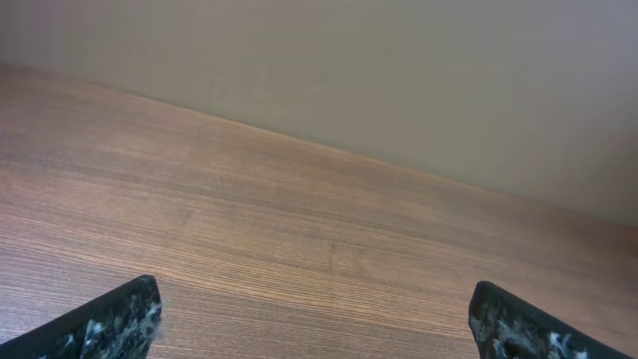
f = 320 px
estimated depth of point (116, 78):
22.6 inches
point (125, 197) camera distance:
13.9 inches
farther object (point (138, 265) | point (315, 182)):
point (315, 182)
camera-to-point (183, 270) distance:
11.7 inches
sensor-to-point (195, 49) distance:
21.8 inches
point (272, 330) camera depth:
10.7 inches
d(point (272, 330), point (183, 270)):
3.9 inches
